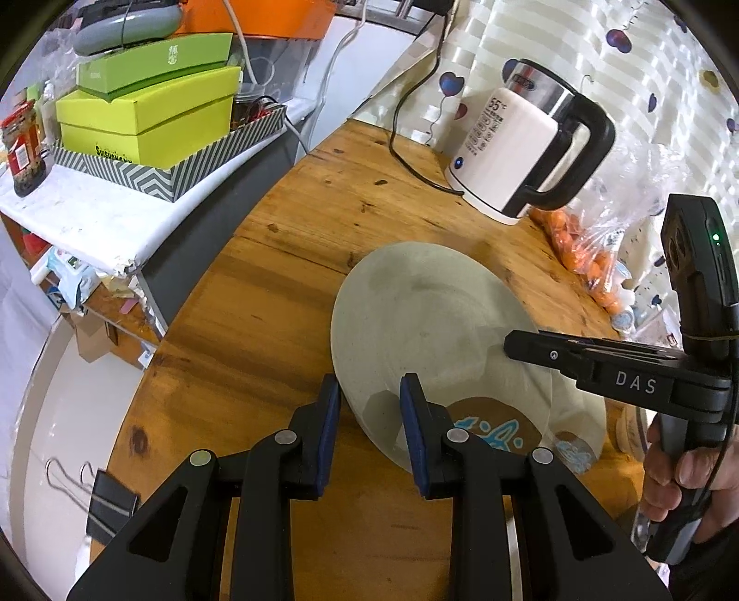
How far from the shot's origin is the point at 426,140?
0.447 meters

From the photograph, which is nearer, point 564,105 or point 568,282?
point 564,105

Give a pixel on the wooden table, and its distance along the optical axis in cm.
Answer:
[287,259], 20.9 cm

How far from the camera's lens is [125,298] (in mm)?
370

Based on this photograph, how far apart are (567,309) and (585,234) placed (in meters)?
0.150

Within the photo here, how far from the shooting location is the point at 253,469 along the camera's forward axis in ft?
0.202

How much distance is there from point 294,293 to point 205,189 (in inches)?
6.42

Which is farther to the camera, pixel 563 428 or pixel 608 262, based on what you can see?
pixel 608 262

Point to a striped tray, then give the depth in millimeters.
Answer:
(184, 180), 204 millimeters

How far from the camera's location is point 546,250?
391 mm

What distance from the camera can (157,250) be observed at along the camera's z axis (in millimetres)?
215

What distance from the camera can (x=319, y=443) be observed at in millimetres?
77

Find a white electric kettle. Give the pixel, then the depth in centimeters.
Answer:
(513, 153), 29.2 centimeters

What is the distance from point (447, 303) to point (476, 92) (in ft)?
1.402

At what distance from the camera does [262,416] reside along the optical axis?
0.475ft

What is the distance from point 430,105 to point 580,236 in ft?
1.095

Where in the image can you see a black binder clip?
(111,509)

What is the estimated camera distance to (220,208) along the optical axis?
30.6cm

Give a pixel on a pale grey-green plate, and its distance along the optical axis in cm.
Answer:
(416, 324), 15.7 cm

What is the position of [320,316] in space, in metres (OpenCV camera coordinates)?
(-0.032, 0.005, 0.192)

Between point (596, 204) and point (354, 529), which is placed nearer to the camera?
point (354, 529)

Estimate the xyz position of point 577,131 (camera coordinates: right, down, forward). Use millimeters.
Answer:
(266, -226, 230)
